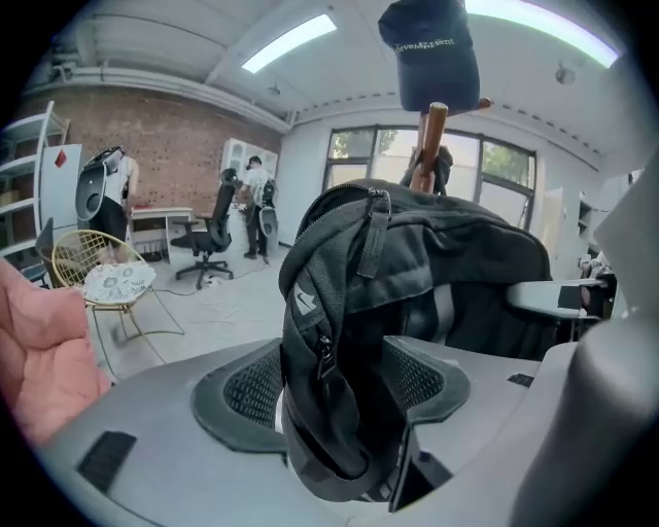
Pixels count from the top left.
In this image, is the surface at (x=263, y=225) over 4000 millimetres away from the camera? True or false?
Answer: false
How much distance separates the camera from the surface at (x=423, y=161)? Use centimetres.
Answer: ~17.1 centimetres
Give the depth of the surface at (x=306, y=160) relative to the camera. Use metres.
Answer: ~2.654 metres
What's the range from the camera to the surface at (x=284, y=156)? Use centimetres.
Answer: ~280.0 centimetres
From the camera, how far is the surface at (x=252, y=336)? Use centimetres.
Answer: ~91.7 centimetres
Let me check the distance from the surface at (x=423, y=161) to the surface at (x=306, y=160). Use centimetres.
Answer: ~315.0 centimetres
